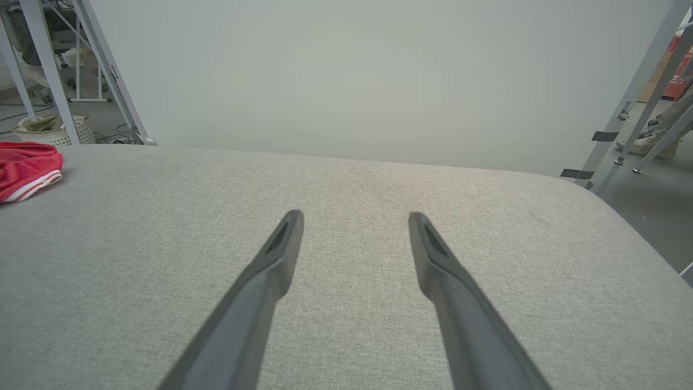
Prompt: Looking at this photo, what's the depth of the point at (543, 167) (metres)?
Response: 0.589 metres

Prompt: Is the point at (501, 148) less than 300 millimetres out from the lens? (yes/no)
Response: No

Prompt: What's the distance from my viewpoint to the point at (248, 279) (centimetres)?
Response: 7.5 centimetres

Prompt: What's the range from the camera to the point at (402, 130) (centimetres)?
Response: 61.2 centimetres

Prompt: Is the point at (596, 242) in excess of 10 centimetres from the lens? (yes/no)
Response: Yes

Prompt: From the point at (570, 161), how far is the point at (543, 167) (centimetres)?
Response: 5.2 centimetres

